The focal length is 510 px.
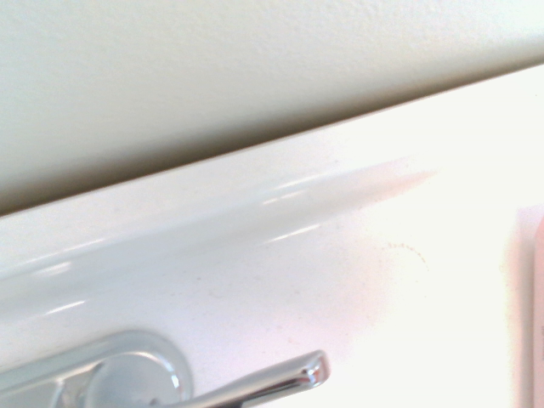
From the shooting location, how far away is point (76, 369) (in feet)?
0.702

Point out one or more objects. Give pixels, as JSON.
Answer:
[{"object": "backsplash ledge", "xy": [255, 196]}]

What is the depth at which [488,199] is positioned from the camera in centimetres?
26.5

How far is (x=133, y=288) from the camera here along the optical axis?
0.225 meters

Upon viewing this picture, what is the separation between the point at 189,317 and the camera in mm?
230

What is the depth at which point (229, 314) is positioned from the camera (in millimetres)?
234

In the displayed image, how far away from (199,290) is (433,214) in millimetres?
121

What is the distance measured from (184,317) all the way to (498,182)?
169 mm

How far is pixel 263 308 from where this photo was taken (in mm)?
239

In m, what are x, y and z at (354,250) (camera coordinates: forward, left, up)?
(0.250, -0.040, -0.025)

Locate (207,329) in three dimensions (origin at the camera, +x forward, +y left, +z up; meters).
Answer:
(0.231, 0.029, -0.058)

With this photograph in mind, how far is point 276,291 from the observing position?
0.789ft

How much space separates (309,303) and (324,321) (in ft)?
0.039

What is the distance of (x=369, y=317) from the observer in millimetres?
255

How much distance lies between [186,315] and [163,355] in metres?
0.019
